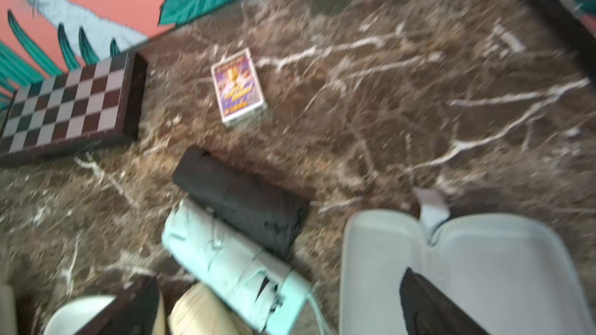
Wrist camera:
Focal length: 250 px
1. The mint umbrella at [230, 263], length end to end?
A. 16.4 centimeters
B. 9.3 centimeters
A
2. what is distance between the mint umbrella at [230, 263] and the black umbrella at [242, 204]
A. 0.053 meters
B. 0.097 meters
A
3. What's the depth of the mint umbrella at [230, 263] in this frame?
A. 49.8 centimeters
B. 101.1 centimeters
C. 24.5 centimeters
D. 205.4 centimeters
C
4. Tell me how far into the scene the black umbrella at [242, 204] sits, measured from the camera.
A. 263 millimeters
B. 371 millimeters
A
